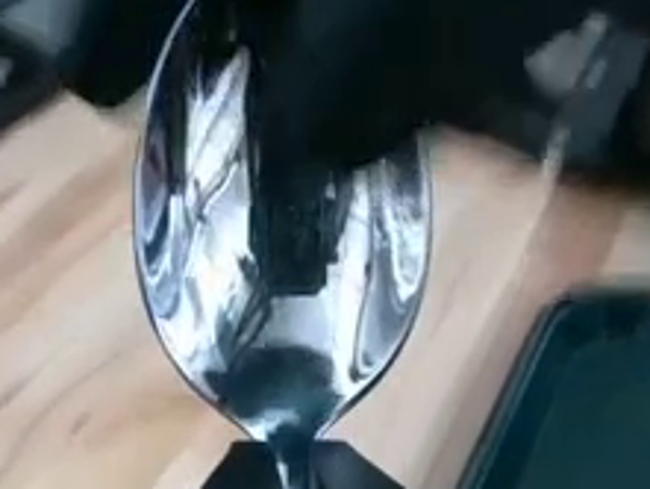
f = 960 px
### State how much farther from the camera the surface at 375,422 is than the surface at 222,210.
around 0.321 m

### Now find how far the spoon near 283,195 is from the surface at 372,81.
around 0.022 m

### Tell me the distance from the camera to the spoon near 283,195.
around 0.108 m

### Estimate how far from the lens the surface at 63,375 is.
around 0.427 m

